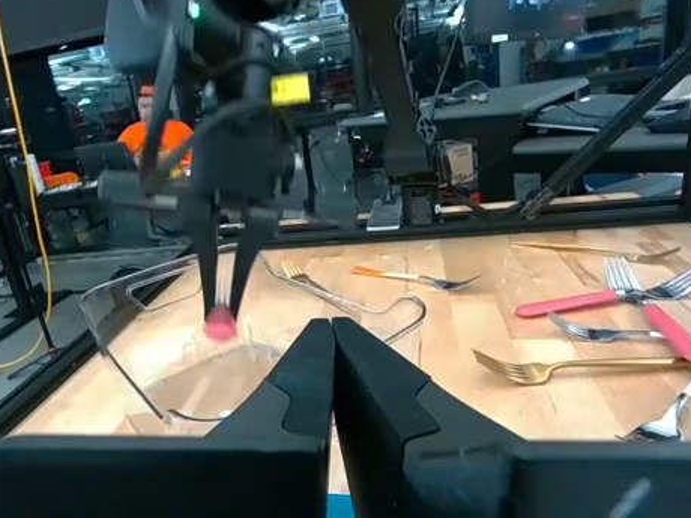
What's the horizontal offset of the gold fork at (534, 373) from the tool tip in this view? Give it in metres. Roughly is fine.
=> right: 0.19
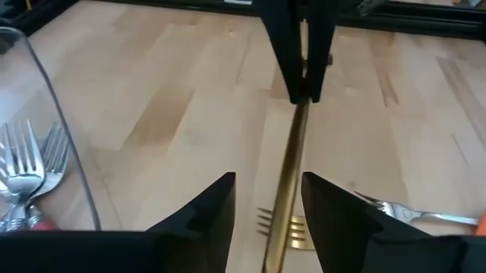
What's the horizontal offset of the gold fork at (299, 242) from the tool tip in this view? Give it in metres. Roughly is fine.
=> right: 0.03
